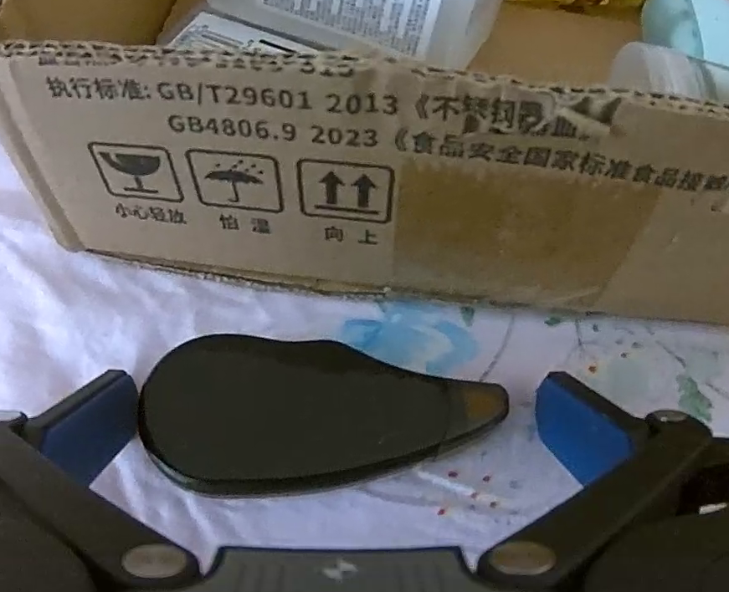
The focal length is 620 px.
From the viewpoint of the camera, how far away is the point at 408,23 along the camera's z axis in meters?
0.154

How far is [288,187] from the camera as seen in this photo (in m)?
0.131

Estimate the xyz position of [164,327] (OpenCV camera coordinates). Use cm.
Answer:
(-5.3, 0.9, 16.1)

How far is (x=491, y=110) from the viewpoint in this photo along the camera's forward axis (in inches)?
4.20

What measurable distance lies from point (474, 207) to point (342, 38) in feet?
0.233

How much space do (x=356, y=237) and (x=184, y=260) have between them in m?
0.050

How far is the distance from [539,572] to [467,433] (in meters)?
0.081

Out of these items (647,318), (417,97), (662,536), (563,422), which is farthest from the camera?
(647,318)

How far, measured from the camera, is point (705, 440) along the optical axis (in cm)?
8.6

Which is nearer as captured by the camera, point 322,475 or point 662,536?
point 662,536

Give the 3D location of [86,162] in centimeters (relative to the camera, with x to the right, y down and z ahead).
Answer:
(-6.3, -2.9, 13.0)

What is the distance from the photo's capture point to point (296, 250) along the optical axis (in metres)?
0.150

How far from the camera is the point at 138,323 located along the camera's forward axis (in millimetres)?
161

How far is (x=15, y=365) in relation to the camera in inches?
5.98

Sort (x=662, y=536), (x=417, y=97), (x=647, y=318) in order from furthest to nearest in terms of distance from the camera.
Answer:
1. (x=647, y=318)
2. (x=417, y=97)
3. (x=662, y=536)

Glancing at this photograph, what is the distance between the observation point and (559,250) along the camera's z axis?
13.8 centimetres

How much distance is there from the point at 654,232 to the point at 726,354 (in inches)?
2.52

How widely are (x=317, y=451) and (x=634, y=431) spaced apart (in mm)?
68

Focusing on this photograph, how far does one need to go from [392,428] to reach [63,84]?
103 mm

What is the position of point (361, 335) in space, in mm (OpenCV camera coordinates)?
(-1, 10, 163)

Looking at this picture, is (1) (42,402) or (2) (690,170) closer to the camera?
(2) (690,170)

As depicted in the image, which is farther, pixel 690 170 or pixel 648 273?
pixel 648 273

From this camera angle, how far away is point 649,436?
3.85 inches
